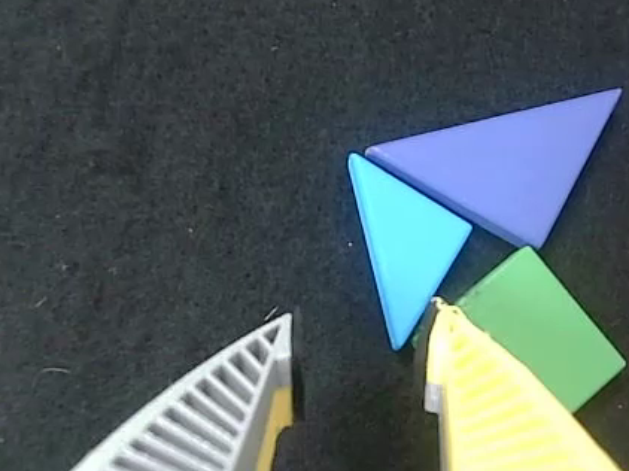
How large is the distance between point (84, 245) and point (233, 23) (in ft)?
0.223

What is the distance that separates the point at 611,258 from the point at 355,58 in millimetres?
81

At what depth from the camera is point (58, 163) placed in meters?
0.168

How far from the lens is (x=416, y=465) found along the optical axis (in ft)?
0.502

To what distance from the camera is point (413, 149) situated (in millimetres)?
162

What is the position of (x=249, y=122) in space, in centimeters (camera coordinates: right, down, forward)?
(-1.6, -2.8, 17.1)

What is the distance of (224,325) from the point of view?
0.159 metres

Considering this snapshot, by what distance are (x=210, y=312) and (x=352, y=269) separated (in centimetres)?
3.5

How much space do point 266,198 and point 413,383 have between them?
0.056 meters

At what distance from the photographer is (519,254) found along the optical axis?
155mm

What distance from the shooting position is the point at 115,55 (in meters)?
0.174

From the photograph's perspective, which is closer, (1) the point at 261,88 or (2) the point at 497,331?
(2) the point at 497,331

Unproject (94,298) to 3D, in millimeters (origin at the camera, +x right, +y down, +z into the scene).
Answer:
(-51, 15, 161)

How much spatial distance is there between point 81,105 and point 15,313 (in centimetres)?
5.3

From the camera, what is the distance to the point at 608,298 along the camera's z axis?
16.2cm

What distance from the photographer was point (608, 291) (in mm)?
162

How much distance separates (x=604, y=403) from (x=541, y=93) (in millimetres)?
78

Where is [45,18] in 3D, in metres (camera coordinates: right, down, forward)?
(-0.069, -0.055, 0.176)

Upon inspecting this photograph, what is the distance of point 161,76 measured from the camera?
17.3 centimetres

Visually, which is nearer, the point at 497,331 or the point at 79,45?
the point at 497,331
